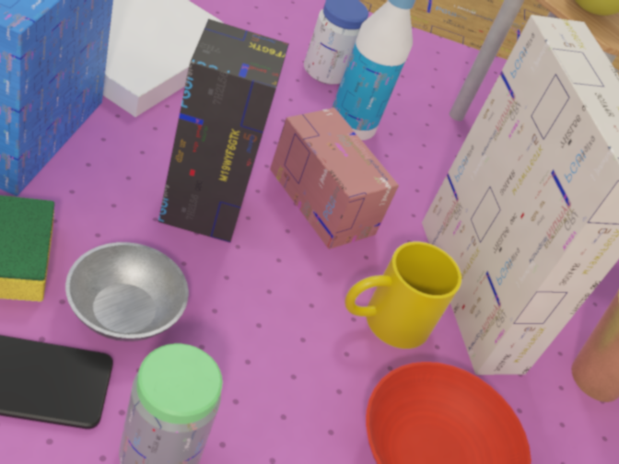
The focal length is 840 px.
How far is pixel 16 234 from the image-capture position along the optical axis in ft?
2.434

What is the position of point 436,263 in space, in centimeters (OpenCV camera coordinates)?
(12.2, 3.1, 81.5)

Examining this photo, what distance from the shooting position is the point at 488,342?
31.39 inches

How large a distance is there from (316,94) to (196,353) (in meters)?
0.524

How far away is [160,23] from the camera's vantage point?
101.9 cm

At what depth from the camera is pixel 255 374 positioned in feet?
2.468

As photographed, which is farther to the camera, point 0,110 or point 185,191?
point 185,191

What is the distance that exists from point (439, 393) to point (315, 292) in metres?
0.157

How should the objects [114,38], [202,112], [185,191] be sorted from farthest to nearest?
[114,38] → [185,191] → [202,112]

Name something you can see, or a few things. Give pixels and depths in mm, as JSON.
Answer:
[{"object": "sponge", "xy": [13, 249], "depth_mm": 730}, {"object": "jar", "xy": [334, 40], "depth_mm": 1022}, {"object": "box", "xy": [220, 128], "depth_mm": 747}]

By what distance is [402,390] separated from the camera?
2.487 ft

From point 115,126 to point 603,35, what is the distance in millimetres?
538

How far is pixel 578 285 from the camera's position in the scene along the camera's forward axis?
0.731 metres

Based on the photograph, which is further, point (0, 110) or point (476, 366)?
point (476, 366)

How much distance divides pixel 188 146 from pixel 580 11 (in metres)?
0.474

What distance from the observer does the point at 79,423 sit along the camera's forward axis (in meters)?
0.668

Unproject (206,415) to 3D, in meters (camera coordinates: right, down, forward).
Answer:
(-0.073, 0.130, 0.597)

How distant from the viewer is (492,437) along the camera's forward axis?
29.69 inches
